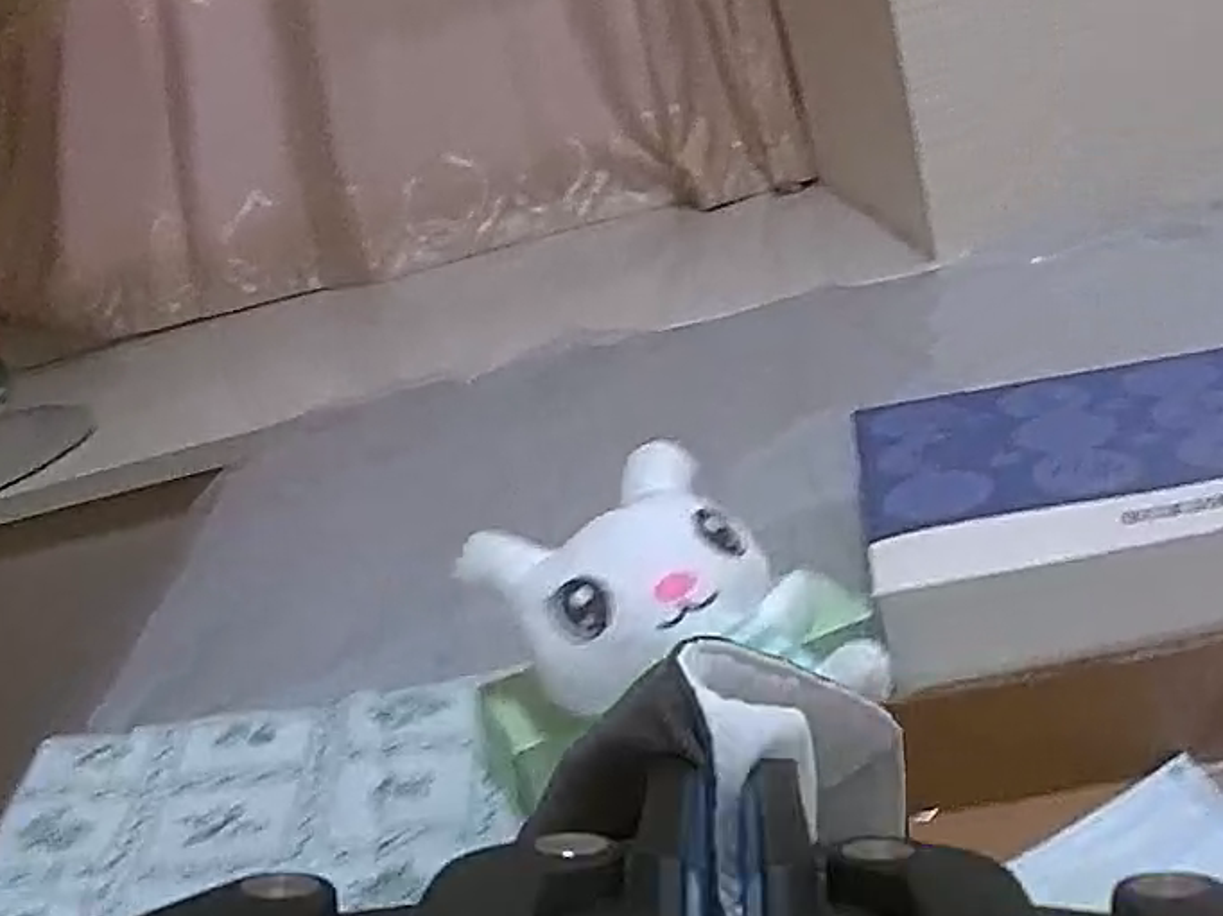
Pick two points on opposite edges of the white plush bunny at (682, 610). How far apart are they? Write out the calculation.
Real span: about 11.5 cm
Opposite edges: (556, 704), (762, 552)
Apparent span = sqrt((762 - 556)^2 + (704 - 552)^2) = 256 px
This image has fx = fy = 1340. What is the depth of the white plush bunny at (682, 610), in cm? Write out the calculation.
Distance from the camera = focal length * real span / apparent span = 1340 * 11.5 / 256 = 60.2 cm
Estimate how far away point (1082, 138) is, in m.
1.437
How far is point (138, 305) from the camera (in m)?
2.073
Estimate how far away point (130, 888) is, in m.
0.586
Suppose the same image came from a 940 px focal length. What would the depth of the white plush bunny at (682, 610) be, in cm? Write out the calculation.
Distance from the camera = focal length * real span / apparent span = 940 * 11.5 / 256 = 42.2 cm
